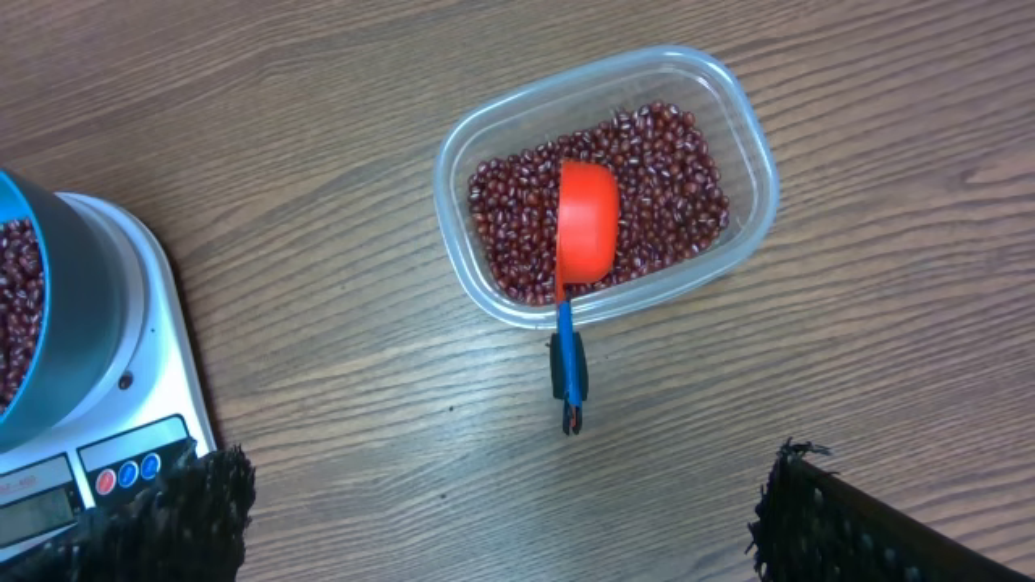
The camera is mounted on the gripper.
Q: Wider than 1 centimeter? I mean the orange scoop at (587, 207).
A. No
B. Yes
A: B.
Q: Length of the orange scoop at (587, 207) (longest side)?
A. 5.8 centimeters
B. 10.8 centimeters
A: A.
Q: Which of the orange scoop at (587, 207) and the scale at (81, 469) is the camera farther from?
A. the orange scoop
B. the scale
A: B.
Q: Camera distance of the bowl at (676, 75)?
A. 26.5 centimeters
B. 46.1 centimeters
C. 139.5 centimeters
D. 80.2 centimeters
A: A.
